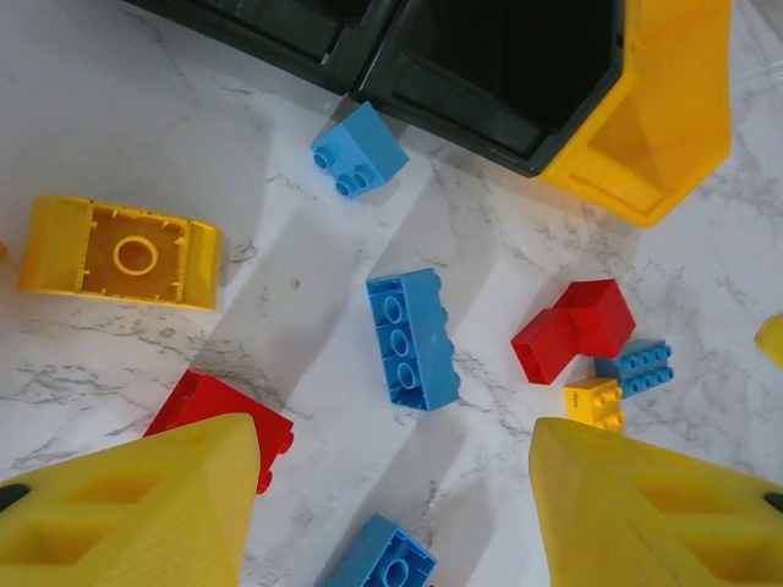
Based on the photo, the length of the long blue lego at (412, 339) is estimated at 6.2 centimetres.
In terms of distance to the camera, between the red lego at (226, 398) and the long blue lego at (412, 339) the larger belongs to the long blue lego.
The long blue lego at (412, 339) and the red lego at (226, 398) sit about 8.3 centimetres from each other.
